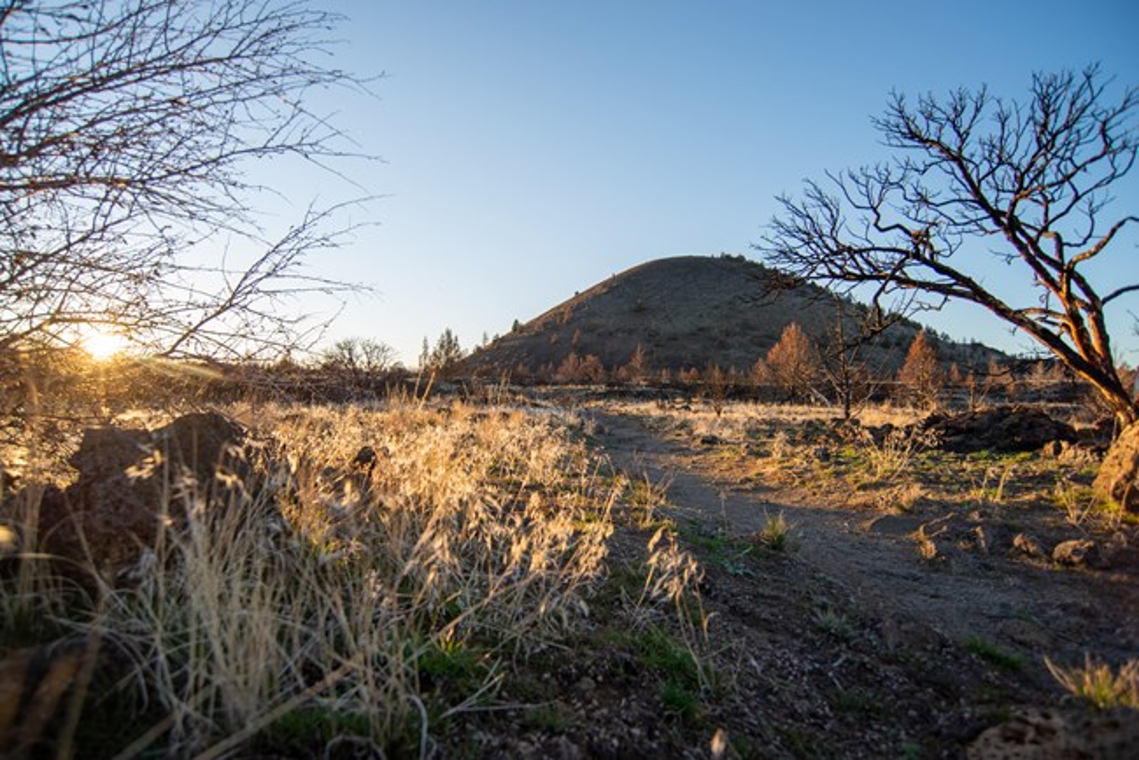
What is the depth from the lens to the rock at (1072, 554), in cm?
530.1
